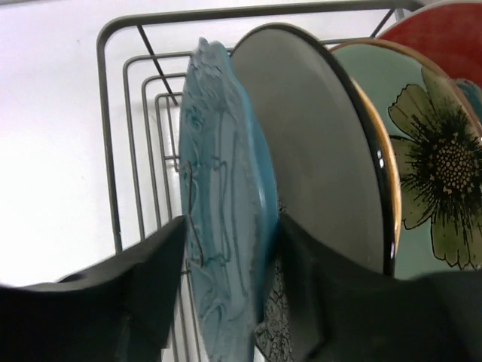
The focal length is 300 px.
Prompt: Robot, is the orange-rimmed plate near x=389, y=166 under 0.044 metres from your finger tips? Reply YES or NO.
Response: NO

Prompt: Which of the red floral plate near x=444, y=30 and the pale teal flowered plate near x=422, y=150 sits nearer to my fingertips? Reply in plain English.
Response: It's the pale teal flowered plate.

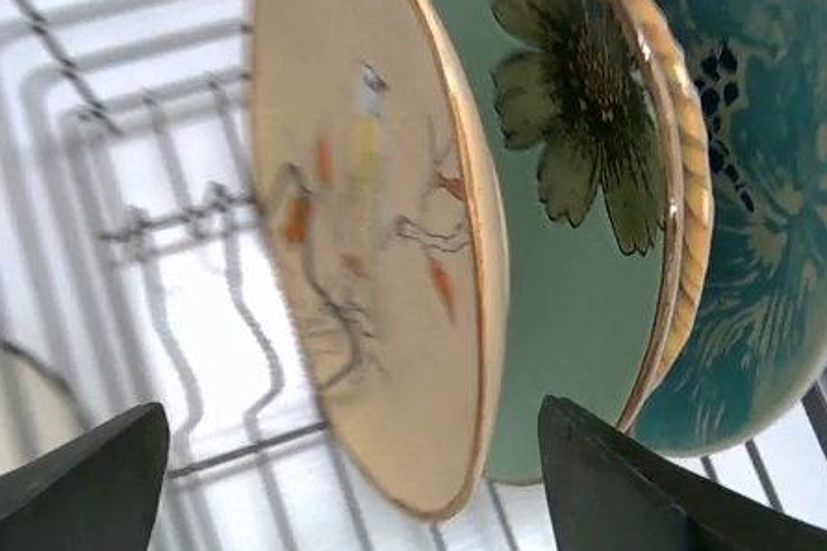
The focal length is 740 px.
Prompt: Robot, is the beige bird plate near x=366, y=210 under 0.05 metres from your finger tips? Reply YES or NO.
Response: NO

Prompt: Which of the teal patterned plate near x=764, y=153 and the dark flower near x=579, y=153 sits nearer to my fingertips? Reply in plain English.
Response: It's the dark flower.

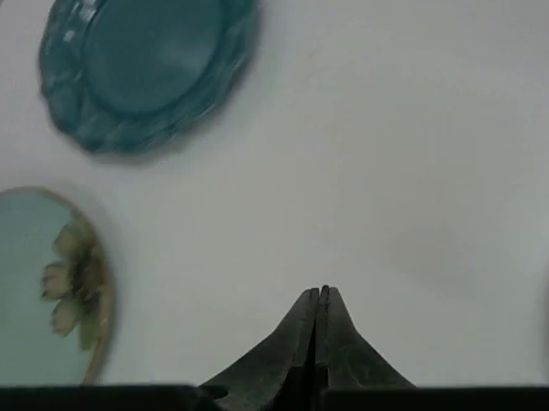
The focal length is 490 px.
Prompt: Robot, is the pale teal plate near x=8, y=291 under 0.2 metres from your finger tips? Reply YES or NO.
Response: NO

